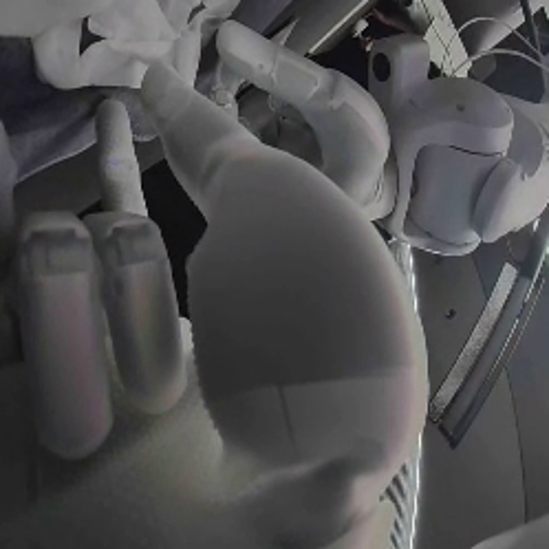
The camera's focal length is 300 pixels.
the surface at [95, 54] vs the surface at [47, 166], which is further away
The surface at [47, 166].
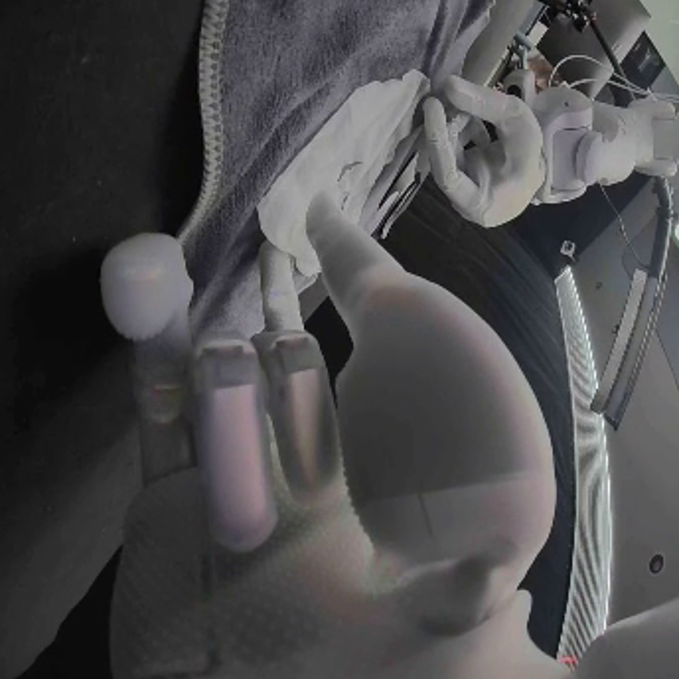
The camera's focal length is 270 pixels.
the surface at [563, 401] vs the mask located at [356, 152], which is further away
The surface at [563, 401].
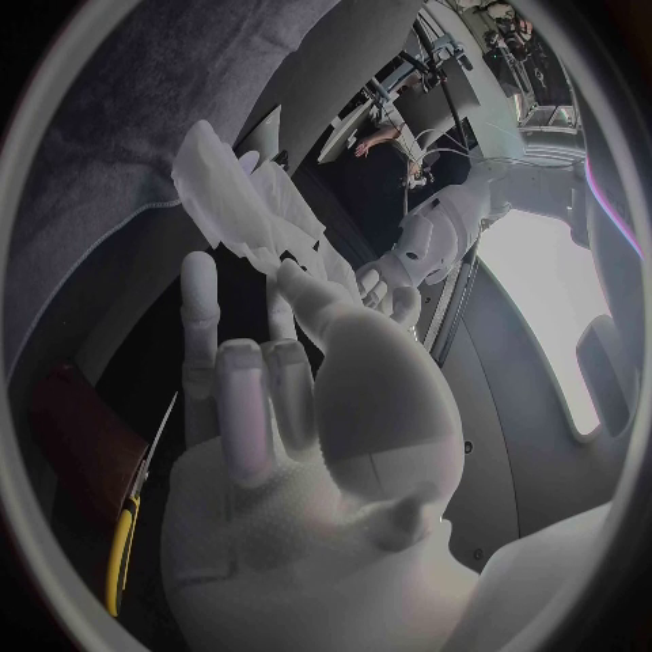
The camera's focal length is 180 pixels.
the surface at [166, 270] vs the surface at [457, 303], which is further away
The surface at [457, 303].
